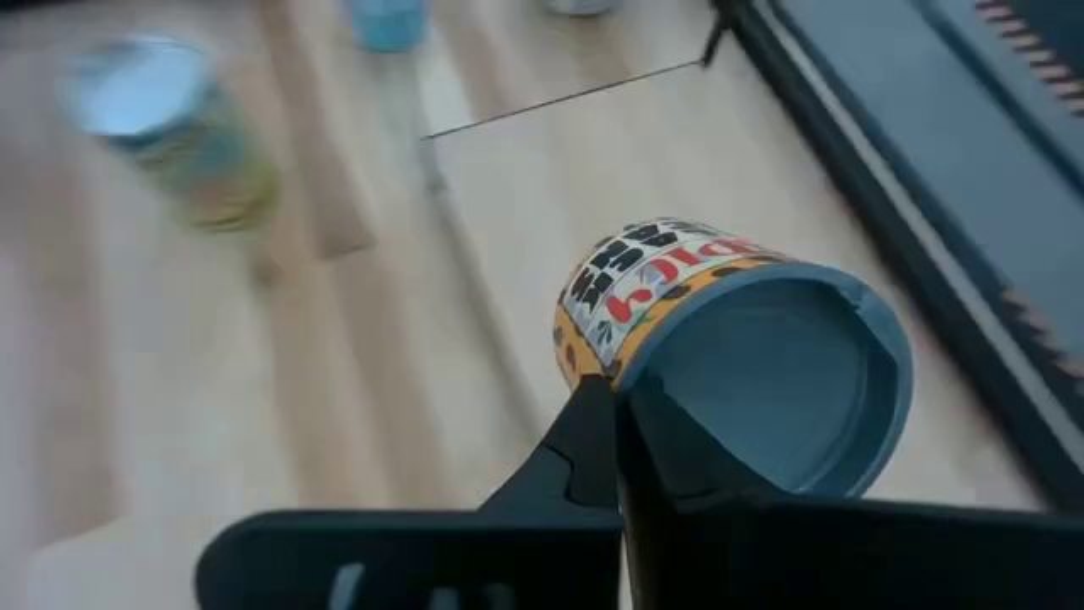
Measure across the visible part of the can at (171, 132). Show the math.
Actual size ≈ 6.0 cm
Endpoints: (141, 167), (215, 83)
Size in the image = √((215 - 141)² + (167 - 83)²) = 112 px
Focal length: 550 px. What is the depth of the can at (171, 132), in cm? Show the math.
Depth = focal length × actual size / size in the image = 550 × 6.0 / 112 = 29.5 cm
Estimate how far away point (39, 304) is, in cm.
33.3
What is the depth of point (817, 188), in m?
0.387
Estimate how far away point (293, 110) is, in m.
0.396
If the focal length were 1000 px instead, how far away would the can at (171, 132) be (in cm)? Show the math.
Depth = focal length × actual size / size in the image = 1000 × 6.0 / 112 = 53.6 cm
